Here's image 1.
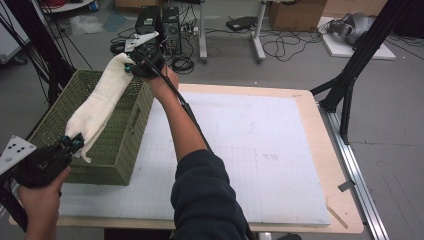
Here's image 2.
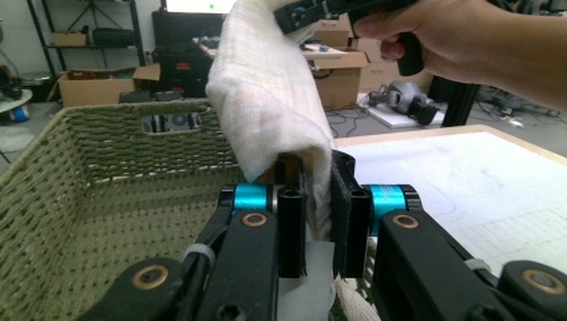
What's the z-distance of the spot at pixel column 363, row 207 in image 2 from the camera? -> 0.08m
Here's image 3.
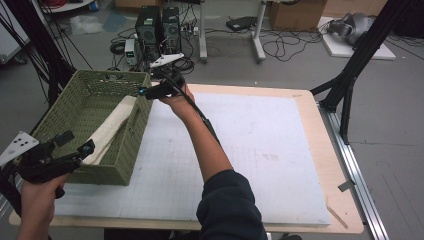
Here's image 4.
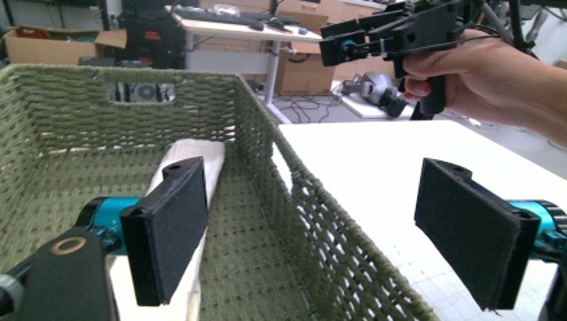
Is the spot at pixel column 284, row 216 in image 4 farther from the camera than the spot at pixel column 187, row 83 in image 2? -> No
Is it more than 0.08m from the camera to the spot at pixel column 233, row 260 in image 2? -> No
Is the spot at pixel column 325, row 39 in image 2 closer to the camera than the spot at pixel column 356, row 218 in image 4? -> No
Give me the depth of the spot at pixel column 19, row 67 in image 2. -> 2.48m
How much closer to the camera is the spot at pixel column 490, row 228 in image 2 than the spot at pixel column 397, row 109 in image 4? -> 2.06m
